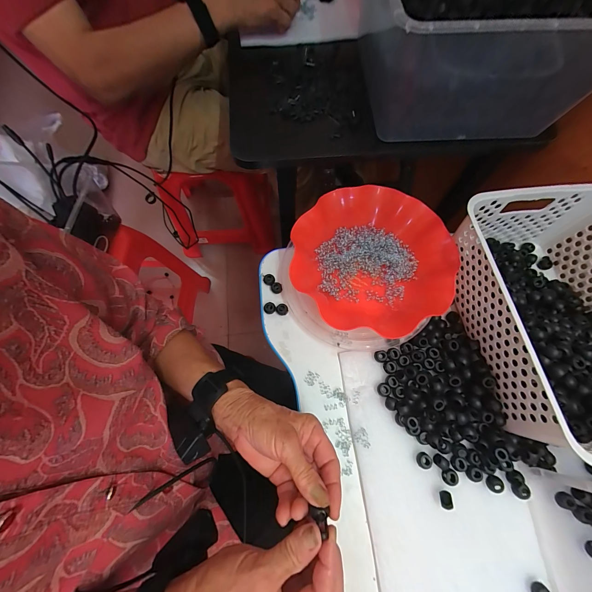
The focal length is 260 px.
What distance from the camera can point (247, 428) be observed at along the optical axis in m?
0.272

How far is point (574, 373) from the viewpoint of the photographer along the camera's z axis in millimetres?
296

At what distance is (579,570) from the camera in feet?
0.960

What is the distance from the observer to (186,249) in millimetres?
1171

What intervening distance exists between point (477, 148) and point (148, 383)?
0.567m

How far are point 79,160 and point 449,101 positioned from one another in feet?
2.355

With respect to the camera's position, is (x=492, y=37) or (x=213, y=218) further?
(x=213, y=218)

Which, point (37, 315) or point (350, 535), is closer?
point (37, 315)

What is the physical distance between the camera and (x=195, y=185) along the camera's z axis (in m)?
1.305

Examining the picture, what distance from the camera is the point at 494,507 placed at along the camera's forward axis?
0.309 metres

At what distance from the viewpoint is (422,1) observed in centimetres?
38.2

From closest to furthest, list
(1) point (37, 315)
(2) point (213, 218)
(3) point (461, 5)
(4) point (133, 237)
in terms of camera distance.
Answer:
(1) point (37, 315), (3) point (461, 5), (4) point (133, 237), (2) point (213, 218)

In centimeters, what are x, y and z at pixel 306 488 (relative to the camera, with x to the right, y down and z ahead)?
(1.0, 17.9, 24.4)

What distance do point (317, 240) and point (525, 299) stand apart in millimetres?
304

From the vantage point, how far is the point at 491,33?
0.254 meters

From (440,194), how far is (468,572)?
608 millimetres

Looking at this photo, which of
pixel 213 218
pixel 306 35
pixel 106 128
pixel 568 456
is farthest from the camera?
pixel 213 218

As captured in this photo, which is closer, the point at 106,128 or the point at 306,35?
the point at 306,35

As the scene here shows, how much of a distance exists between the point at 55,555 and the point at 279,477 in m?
0.184

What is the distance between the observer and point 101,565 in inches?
10.61

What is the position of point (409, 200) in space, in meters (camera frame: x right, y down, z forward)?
(0.170, -0.143, 0.393)

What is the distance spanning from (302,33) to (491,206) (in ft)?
1.424

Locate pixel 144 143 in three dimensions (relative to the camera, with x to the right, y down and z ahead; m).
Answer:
(-0.357, -0.358, 0.619)
